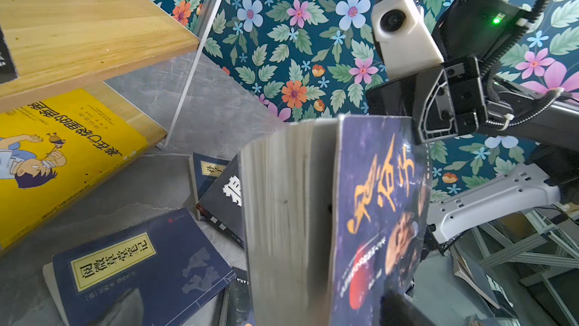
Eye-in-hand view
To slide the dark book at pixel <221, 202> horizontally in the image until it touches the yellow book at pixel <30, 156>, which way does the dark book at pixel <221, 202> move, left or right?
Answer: Left
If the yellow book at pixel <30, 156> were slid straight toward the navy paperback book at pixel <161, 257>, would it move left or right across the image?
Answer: Right
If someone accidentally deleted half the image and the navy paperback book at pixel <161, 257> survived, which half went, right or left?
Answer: Right
